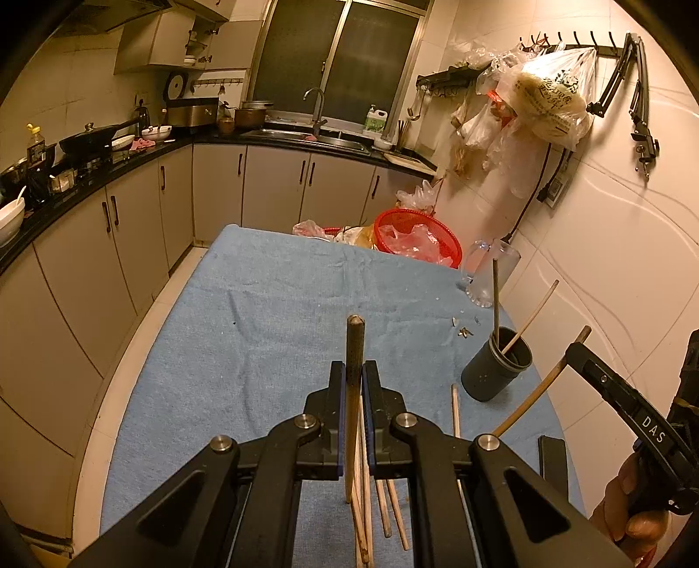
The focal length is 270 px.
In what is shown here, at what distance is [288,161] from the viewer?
1.310 meters

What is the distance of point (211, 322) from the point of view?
0.362m

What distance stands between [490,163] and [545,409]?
853 millimetres

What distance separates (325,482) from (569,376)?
57.9 cm

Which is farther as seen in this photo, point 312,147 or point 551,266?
point 312,147

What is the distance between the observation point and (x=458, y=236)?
3.546ft

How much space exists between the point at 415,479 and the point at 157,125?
1898mm

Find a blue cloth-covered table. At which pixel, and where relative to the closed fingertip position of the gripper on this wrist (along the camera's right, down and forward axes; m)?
(261, 306), offset (-0.141, -0.025, 0.286)

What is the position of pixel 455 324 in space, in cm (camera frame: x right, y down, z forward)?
(21.0, 5.0, 50.3)

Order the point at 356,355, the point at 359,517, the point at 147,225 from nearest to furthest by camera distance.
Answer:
the point at 356,355 < the point at 359,517 < the point at 147,225

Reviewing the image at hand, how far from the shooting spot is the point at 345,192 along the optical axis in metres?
1.450

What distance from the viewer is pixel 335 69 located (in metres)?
1.409

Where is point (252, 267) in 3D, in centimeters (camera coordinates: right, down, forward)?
(-18.3, -6.1, 48.1)

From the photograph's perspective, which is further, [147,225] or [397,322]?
[147,225]

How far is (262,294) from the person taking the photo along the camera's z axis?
436mm

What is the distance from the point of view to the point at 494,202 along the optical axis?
835mm

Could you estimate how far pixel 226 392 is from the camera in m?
0.292

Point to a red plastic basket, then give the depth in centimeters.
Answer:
(416, 235), 80.9 centimeters

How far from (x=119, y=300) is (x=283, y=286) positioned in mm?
966
